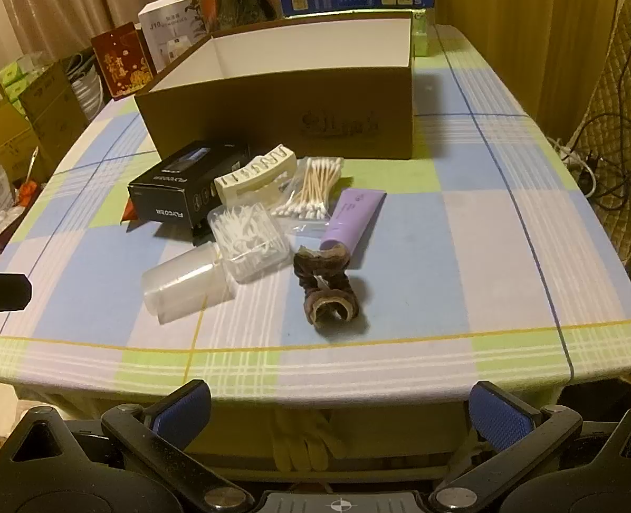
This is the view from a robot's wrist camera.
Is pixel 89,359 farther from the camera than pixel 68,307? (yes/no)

No.

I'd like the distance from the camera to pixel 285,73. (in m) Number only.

0.387

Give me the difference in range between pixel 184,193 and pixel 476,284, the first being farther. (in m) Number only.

0.050

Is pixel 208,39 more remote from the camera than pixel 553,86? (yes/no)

No.

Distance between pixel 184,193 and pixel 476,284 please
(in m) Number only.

0.274

